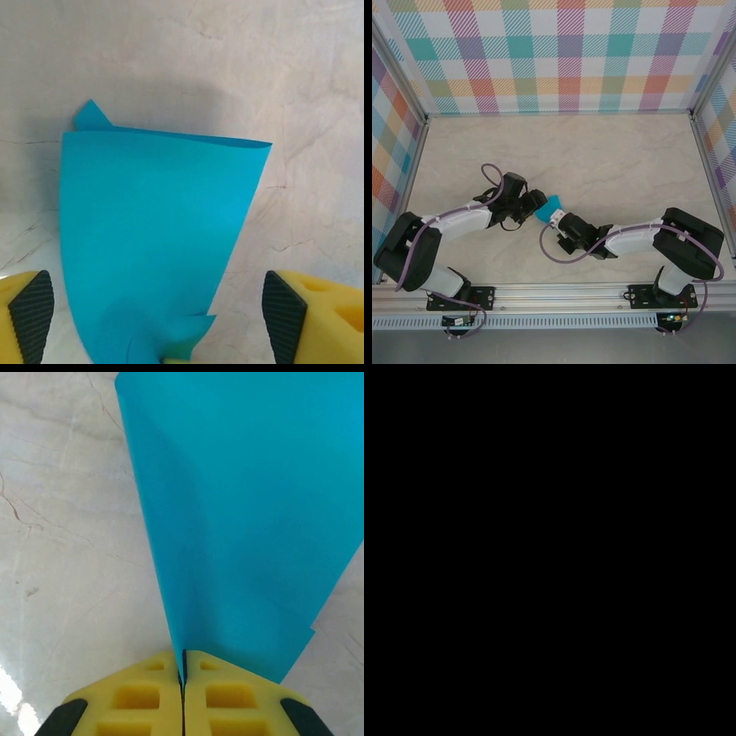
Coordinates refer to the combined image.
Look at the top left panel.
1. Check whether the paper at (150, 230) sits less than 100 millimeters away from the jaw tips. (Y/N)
Y.
